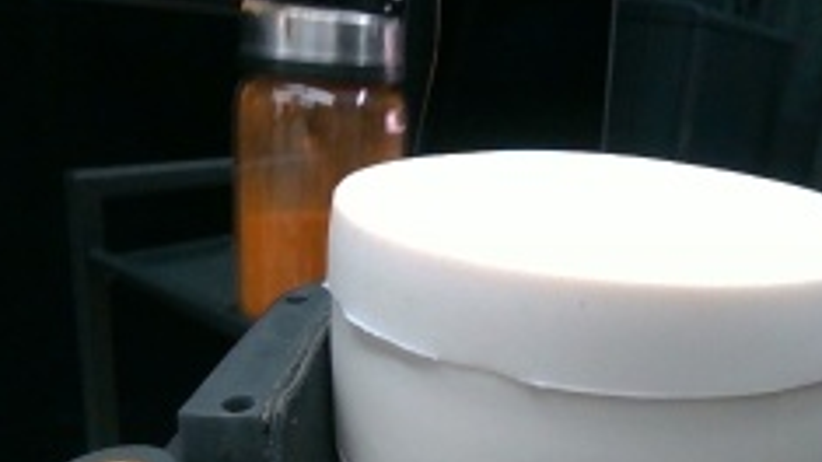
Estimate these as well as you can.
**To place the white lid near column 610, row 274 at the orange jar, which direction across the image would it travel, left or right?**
left

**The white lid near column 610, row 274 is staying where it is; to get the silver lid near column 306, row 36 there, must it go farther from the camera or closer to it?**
closer

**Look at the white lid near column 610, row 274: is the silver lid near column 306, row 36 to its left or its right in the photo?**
left

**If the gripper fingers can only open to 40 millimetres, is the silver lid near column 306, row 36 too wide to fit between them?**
No

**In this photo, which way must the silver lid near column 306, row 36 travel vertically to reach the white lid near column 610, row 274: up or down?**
down

